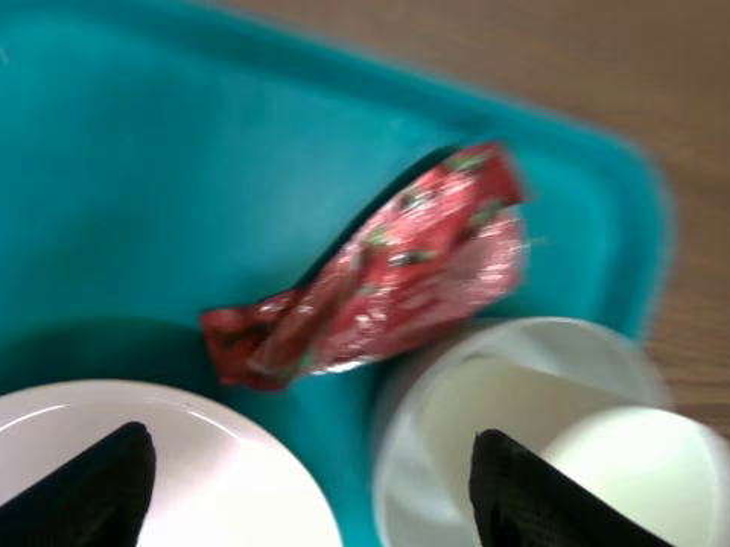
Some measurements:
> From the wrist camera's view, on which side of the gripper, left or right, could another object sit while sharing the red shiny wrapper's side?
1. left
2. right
2. right
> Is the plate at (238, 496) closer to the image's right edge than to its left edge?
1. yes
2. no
2. no
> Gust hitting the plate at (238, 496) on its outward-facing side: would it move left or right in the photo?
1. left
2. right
2. right
